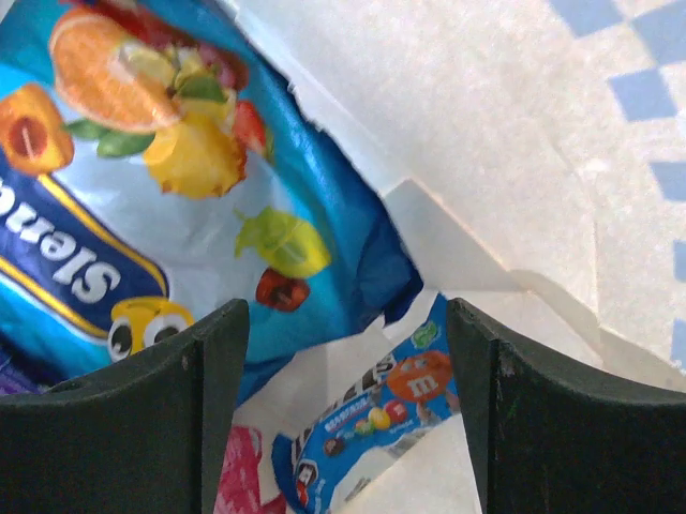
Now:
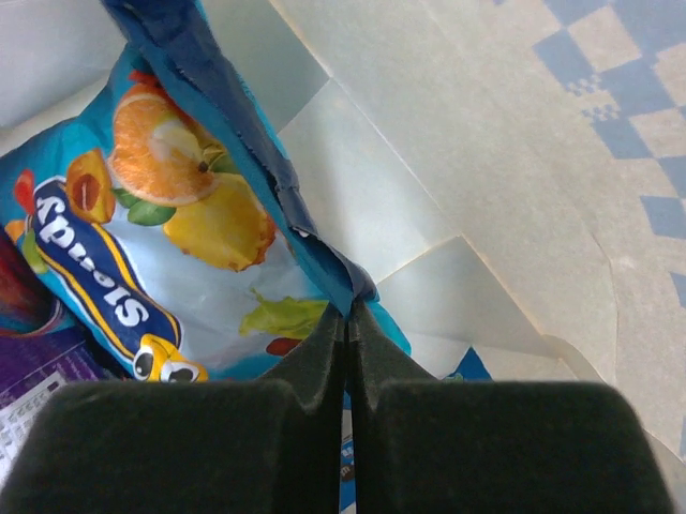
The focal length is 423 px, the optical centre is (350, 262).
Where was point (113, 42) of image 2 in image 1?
out of view
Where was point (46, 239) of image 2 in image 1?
out of view
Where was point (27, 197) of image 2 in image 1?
out of view
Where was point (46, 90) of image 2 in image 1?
out of view
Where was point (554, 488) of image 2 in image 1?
on the gripper
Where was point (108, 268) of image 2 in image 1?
moved
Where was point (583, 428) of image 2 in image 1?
on the gripper
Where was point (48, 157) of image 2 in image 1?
out of view
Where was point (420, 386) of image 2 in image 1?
on the gripper
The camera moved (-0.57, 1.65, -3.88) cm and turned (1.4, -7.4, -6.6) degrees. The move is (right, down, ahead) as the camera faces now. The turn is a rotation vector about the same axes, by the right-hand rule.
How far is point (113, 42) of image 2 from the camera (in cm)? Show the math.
Same point in image 1: out of view, so can't triangulate
Estimated depth ≈ 23.2 cm
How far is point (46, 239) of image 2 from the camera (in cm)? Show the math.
Same point in image 1: out of view, so can't triangulate
Estimated depth ≈ 15.2 cm
